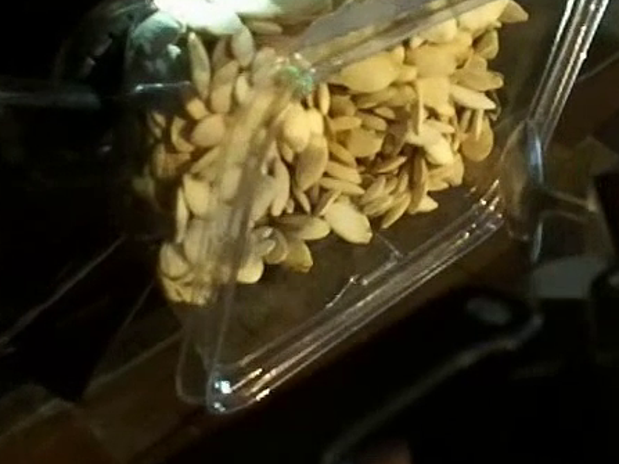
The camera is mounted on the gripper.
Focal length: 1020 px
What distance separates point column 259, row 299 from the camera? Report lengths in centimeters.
34.6 centimeters
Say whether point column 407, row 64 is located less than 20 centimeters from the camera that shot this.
No
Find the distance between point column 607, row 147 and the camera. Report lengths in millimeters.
742 millimeters
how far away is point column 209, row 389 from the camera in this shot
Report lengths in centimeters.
31.6 centimeters
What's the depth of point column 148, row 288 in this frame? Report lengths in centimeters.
39.3 centimeters
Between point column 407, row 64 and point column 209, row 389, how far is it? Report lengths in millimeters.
131 millimeters
